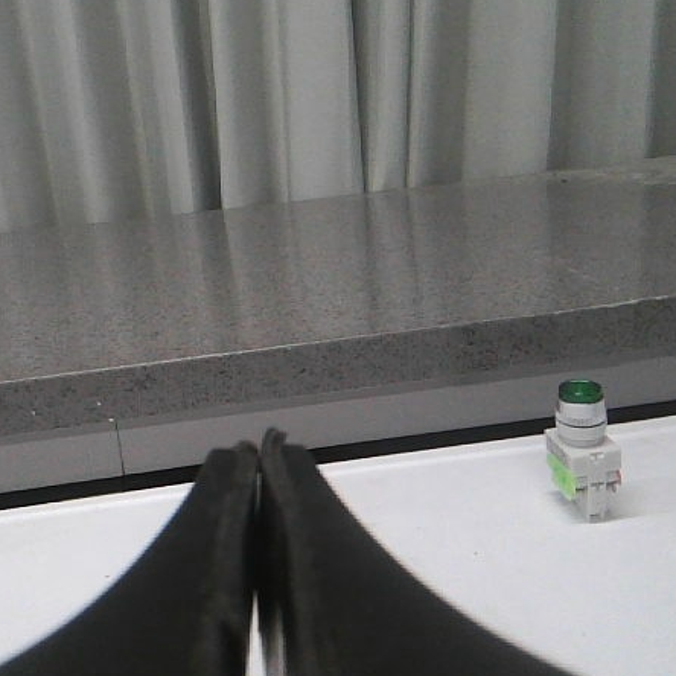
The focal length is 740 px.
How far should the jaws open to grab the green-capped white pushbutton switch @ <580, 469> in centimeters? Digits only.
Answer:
4.0
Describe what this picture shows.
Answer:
Dark gripper fingers reach over a white surface where a small white device with a green top stands, with a speckled stone ledge and grey curtains behind.
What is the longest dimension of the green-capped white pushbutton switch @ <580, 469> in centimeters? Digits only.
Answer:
8.6
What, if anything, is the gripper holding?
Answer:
Nothing
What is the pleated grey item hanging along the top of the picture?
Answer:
It is a curtain.
